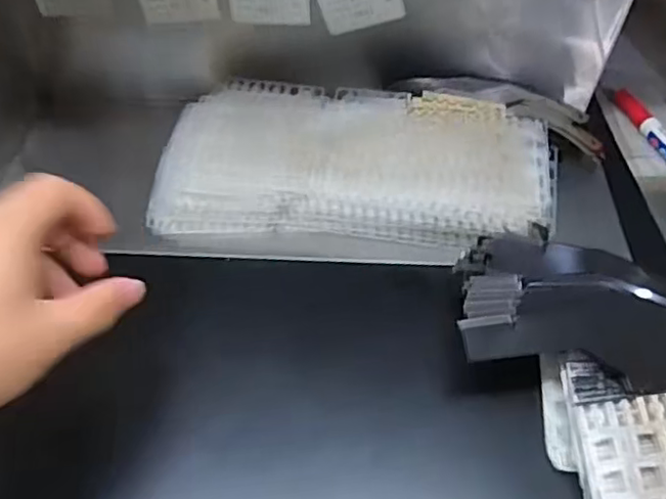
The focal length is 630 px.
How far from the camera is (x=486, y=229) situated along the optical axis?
1.399 ft

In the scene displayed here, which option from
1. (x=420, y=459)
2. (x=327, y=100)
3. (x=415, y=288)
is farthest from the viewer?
(x=327, y=100)

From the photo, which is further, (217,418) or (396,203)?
(396,203)

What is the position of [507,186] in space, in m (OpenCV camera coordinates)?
(0.121, -0.044, 0.436)

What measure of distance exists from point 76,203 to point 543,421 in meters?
0.283

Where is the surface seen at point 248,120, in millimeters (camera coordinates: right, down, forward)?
(-64, -97, 474)

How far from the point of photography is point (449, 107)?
18.50 inches

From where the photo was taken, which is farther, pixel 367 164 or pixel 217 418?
pixel 367 164

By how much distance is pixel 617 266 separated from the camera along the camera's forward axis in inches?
15.83

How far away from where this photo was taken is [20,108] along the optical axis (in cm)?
51.6

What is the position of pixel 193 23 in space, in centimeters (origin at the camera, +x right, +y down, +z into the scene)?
(-10.8, -17.6, 49.0)

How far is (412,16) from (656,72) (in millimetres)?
256

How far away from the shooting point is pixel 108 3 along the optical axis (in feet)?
1.595

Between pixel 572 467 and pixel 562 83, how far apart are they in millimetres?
327

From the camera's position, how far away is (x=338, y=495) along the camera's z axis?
0.347 meters

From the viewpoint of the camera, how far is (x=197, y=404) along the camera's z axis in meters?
0.381

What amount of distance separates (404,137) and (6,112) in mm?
313

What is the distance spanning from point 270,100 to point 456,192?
0.162 metres

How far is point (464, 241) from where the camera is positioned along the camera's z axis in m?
0.442

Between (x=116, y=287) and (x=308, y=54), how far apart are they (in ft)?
0.928

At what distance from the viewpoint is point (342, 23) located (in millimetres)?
484

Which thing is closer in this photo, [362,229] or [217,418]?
[217,418]

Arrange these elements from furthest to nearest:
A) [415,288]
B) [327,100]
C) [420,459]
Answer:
[327,100] > [415,288] > [420,459]
